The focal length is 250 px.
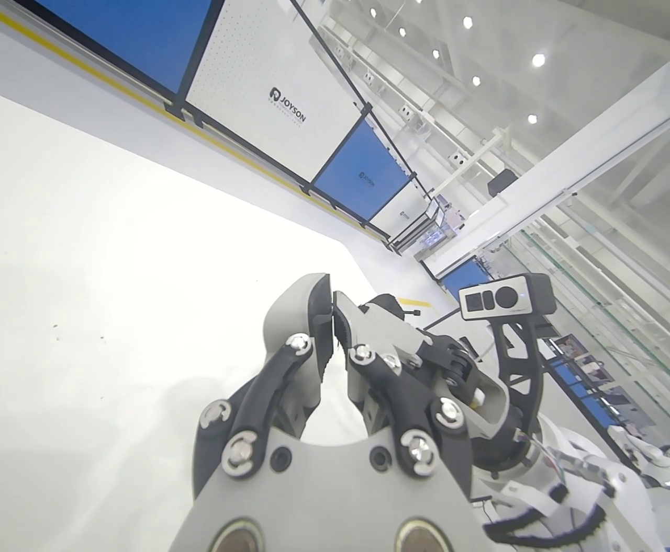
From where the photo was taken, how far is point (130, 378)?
0.633 ft

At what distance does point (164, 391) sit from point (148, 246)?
16.9 centimetres

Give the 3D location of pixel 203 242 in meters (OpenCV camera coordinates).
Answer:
(-0.178, -0.072, 0.339)

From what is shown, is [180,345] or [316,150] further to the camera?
[316,150]

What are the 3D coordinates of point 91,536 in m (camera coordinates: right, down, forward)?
(-0.143, 0.146, 0.128)

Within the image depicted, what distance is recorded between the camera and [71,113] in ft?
3.511

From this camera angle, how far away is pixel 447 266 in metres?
3.888

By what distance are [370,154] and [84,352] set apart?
112.22 inches

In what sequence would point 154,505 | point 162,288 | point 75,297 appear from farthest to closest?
point 162,288
point 75,297
point 154,505

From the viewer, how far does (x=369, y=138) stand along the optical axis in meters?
2.355

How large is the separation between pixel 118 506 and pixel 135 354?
10.9 centimetres

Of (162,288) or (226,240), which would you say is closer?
(162,288)

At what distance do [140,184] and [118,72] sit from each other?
207.0 centimetres

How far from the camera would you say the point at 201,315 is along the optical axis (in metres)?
0.271

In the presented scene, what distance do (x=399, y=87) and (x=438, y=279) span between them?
4041mm

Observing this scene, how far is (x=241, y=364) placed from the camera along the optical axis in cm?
27.2

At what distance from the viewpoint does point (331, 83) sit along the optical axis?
1801 millimetres

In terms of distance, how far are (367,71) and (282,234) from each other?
6018 mm

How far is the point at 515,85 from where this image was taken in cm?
335.5

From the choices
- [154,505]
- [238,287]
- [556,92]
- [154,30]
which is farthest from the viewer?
[556,92]

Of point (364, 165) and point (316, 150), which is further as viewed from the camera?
point (364, 165)

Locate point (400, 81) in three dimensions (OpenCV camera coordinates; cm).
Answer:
(144.5, -429.8, 475.9)

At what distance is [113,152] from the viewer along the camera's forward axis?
0.315m
